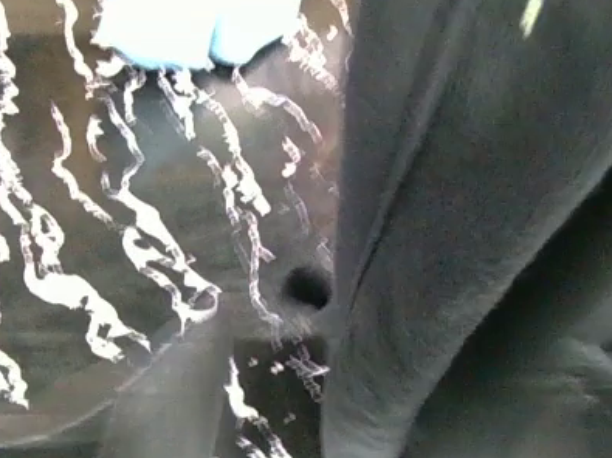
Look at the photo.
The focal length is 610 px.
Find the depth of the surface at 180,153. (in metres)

0.399 m

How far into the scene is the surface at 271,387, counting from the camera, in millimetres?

360 mm

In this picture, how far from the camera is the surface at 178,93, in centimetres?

41.4 cm

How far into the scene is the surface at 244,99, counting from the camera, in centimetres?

42.6 cm

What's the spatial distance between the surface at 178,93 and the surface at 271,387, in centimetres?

20.3 cm

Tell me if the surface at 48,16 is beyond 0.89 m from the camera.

No

